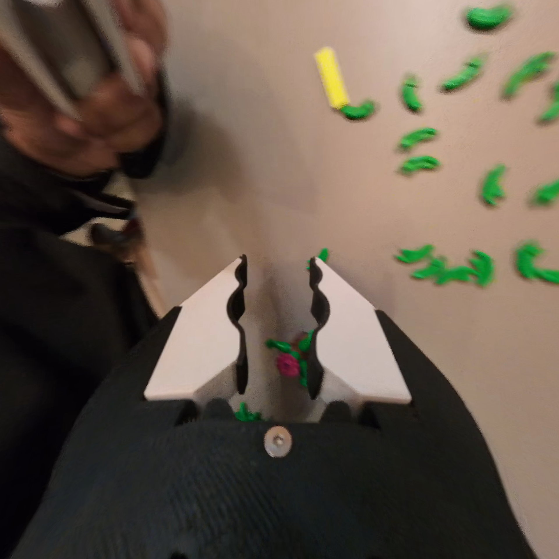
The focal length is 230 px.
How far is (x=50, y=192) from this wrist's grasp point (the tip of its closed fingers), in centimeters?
19.9

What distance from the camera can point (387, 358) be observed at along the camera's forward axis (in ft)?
0.24

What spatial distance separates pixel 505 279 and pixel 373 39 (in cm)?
14.7

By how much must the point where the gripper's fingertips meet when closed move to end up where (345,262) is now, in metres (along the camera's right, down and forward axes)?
(0.044, 0.003, 0.002)

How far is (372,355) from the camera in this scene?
0.241ft

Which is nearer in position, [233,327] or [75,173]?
[233,327]

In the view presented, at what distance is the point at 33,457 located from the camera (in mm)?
154

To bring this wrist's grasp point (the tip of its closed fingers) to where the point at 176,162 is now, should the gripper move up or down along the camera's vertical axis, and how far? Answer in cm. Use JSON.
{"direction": "up", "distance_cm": 8.5}

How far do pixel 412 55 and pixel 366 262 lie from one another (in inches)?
4.34

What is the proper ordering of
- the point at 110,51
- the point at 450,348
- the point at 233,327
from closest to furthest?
1. the point at 233,327
2. the point at 110,51
3. the point at 450,348

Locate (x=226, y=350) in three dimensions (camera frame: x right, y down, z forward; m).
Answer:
(-0.017, 0.023, 0.075)

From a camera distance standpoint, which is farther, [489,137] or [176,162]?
[176,162]

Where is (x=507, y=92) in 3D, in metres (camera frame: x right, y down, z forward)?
(0.107, -0.088, 0.110)

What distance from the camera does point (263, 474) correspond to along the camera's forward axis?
0.04 metres

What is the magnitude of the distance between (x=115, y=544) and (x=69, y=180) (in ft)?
0.79

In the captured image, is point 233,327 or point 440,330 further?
point 440,330

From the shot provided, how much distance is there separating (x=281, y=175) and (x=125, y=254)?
18.6cm

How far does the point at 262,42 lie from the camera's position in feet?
0.50

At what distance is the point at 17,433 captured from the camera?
15.0cm

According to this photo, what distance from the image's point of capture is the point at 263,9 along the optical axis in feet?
0.49

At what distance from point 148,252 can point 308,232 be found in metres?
0.17

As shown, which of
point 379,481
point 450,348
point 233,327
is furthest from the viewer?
point 450,348

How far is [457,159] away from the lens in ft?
0.40

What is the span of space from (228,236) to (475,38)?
17.5 centimetres

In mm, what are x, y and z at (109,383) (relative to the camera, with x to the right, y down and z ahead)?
(-47, 29, 65)

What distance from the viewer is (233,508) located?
41 millimetres

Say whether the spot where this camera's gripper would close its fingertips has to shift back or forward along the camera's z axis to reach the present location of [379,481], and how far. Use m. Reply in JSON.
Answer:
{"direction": "back", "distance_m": 0.108}
